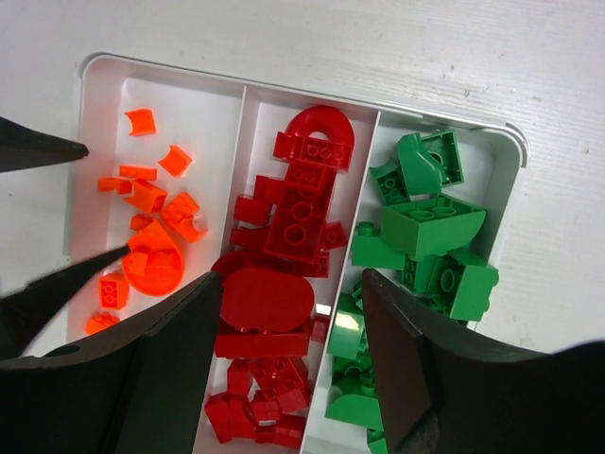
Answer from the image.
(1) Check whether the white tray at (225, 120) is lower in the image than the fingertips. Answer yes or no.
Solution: No.
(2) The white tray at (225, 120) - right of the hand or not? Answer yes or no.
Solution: no
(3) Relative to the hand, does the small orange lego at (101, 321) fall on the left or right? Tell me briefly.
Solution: Left, that's it.
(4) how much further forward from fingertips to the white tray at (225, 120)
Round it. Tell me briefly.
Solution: That'd be 6 inches.
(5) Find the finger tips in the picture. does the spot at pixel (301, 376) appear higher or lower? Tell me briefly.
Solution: The spot at pixel (301, 376) is lower in the picture.
